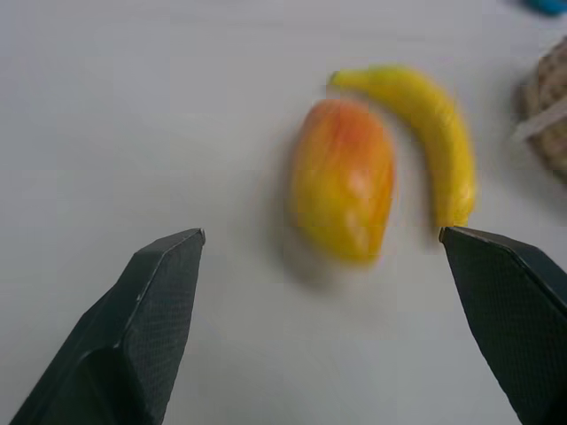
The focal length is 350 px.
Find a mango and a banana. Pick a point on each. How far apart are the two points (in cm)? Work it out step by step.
Mango: pixel (340, 189), depth ≈ 16.5 cm
Banana: pixel (426, 134), depth ≈ 24.2 cm
Offset in the image plane ≈ 8.5 cm
Depth offset = 24.2 - 16.5 = 7.7 cm
Total distance = sqrt(offset in the image plane^2 + depth offset^2) = sqrt(8.5^2 + 7.7^2) = 11.5 cm
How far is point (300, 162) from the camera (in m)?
0.184
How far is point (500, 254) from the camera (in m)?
0.075
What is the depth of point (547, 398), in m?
0.061
